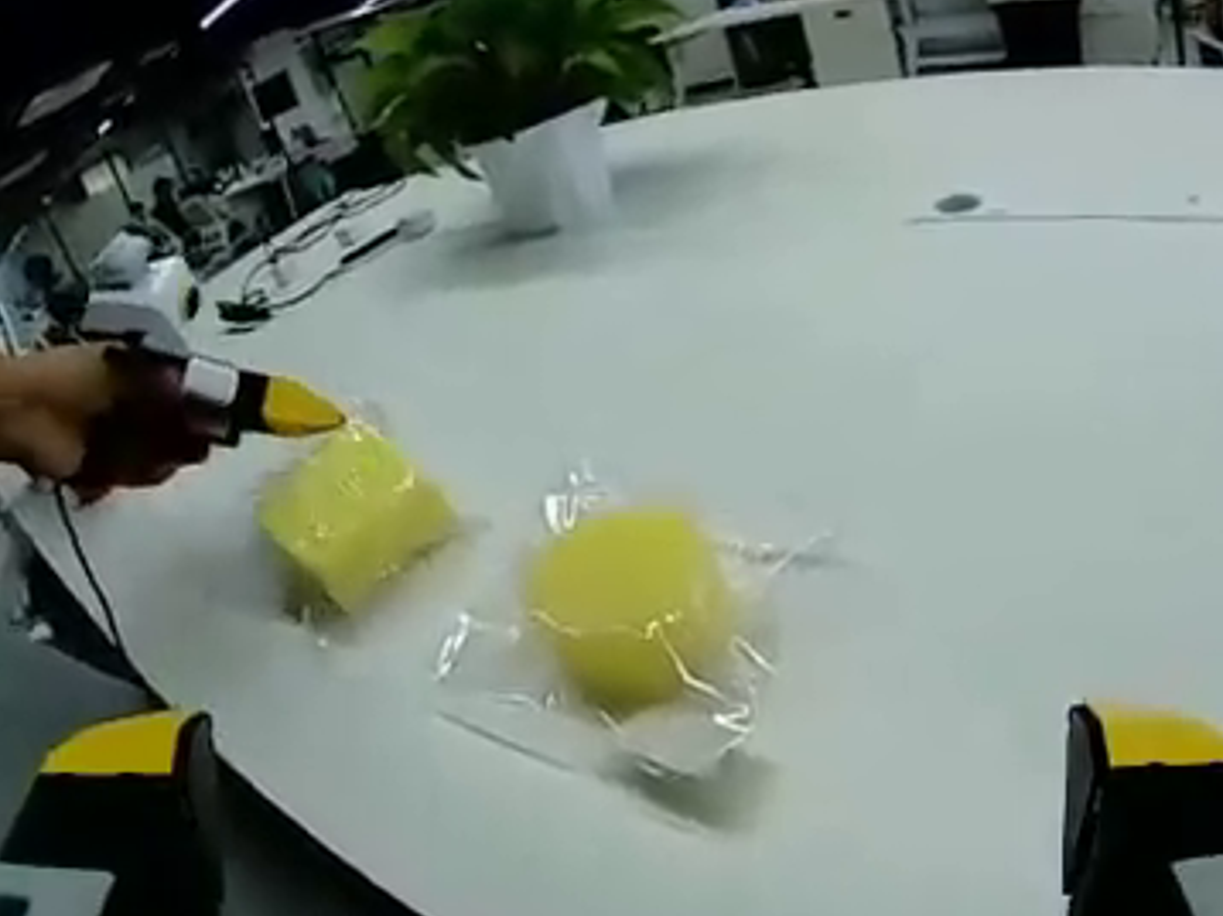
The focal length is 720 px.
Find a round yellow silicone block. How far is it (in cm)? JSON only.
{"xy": [630, 603], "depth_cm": 25.8}
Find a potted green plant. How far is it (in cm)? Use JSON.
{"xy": [493, 83], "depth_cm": 69.6}
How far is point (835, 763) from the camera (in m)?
0.21
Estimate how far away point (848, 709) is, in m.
0.23
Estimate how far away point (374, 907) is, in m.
0.21
